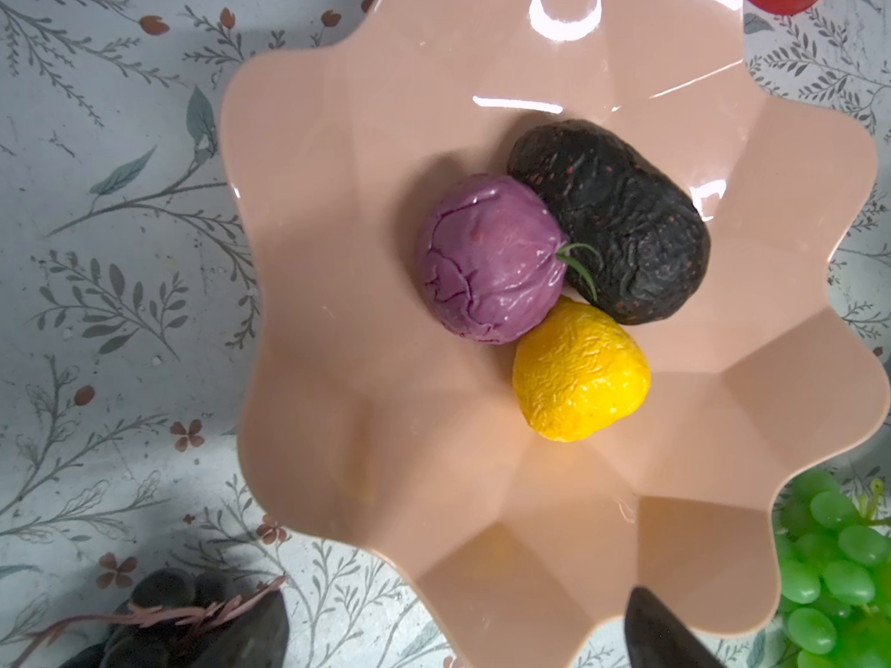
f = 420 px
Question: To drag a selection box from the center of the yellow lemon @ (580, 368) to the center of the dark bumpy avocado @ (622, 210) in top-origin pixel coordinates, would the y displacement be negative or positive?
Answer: negative

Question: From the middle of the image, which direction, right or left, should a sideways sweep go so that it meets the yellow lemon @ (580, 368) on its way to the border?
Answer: right

